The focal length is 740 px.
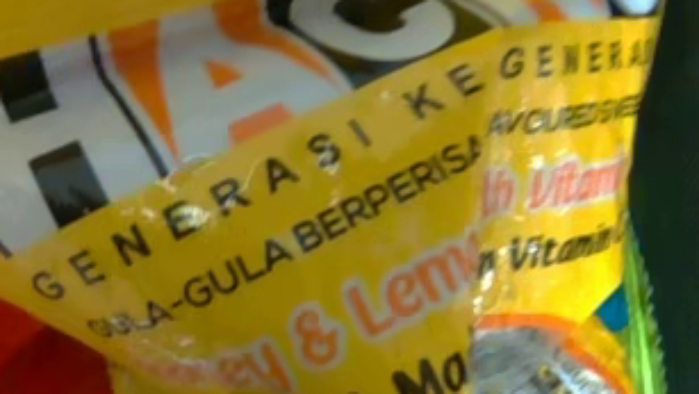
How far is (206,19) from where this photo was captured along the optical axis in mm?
82

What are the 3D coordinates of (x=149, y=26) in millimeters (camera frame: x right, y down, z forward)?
(-22, -19, 81)

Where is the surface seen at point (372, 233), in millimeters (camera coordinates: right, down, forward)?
(2, 4, 85)

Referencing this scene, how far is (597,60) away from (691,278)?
50 millimetres

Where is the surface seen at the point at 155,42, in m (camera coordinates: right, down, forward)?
(-0.022, -0.017, 0.081)

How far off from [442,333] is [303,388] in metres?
0.018

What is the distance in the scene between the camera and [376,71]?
0.082 metres

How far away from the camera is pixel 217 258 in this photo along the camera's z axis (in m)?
0.081

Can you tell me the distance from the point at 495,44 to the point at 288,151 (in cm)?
2.7

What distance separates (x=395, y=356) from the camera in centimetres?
8.8

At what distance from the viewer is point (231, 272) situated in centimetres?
8.2

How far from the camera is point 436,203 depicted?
0.282 ft

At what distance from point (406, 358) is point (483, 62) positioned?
0.115ft

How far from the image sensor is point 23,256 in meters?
0.076

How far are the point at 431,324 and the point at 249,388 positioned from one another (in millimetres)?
23

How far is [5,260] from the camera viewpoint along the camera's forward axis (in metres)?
0.076

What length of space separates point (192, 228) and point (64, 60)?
0.023m

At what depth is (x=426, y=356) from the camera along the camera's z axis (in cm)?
8.9
